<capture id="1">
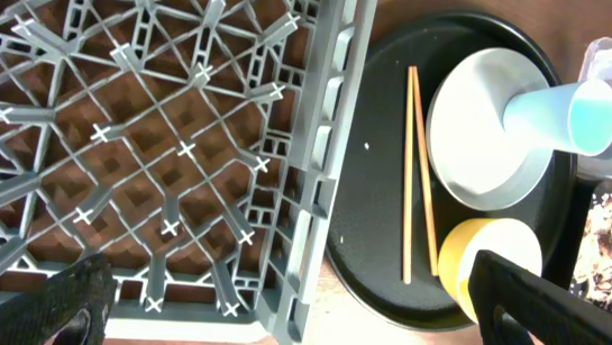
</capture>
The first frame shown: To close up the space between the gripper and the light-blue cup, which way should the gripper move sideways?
right
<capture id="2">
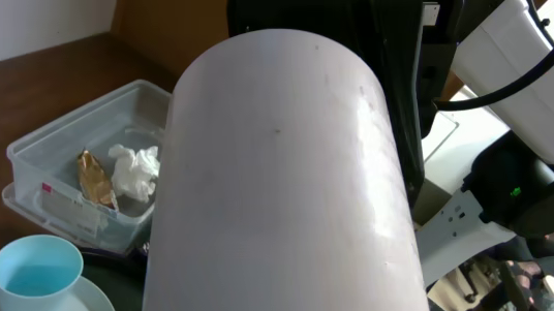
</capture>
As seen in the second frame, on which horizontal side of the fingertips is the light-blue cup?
left
